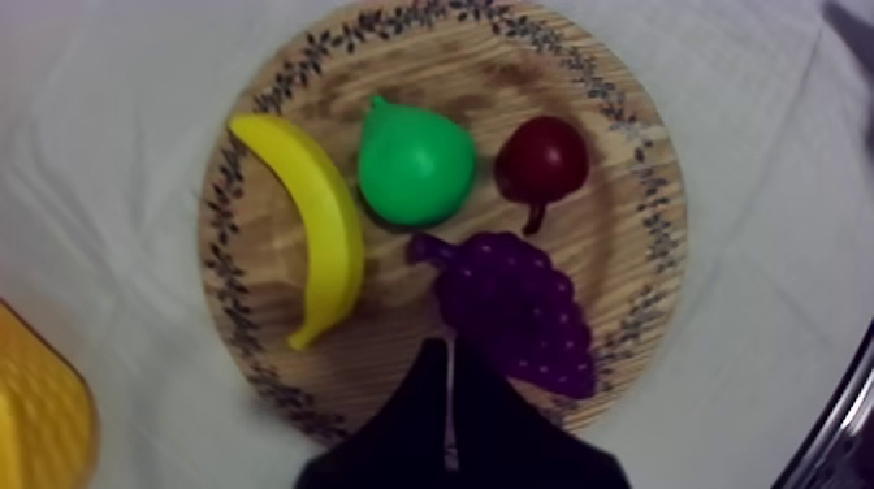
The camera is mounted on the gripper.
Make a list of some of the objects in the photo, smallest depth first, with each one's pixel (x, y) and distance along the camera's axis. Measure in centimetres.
- green toy pear: [418, 165]; 26.1 cm
- purple toy grapes: [502, 294]; 26.7 cm
- yellow plastic basket: [48, 423]; 27.1 cm
- red toy cherry: [546, 159]; 27.1 cm
- yellow toy banana: [328, 211]; 28.7 cm
- round wooden plate: [490, 66]; 31.4 cm

